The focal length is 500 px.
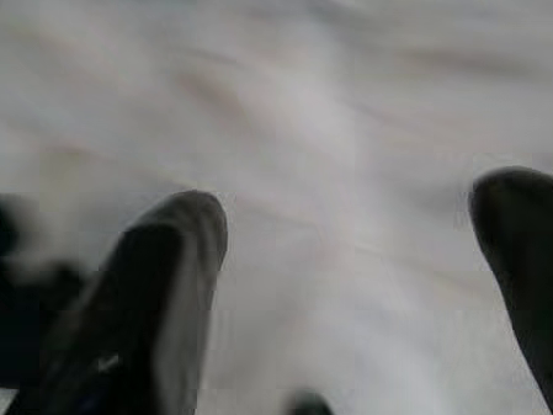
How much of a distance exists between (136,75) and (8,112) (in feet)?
0.71

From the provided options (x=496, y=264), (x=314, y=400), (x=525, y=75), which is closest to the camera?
(x=496, y=264)

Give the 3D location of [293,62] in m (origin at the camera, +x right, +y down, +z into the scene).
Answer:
(0.028, -0.240, 0.819)

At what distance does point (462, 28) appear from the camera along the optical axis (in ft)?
2.73

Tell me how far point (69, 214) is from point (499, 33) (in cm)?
76.6

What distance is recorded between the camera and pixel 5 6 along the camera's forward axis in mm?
844

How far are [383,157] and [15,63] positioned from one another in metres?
0.63

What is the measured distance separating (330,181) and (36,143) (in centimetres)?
47.9

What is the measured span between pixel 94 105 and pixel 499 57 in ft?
2.22

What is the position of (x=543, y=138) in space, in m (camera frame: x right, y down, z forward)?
(0.437, -0.113, 0.810)

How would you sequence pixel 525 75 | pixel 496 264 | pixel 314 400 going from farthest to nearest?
pixel 525 75 → pixel 314 400 → pixel 496 264

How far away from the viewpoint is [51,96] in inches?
32.04

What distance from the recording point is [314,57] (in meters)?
0.82

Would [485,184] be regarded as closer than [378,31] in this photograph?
Yes

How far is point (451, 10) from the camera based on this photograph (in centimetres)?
83.7

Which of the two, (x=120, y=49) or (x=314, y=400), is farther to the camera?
(x=120, y=49)

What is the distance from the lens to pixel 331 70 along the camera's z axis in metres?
0.82

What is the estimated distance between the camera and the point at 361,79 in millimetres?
815

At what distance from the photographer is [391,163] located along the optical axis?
796 millimetres

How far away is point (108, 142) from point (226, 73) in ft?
0.72

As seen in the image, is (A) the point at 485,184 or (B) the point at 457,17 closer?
(A) the point at 485,184

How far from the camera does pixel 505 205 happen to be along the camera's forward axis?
89 millimetres

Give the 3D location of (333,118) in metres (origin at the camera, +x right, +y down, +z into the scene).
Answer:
(0.091, -0.143, 0.805)
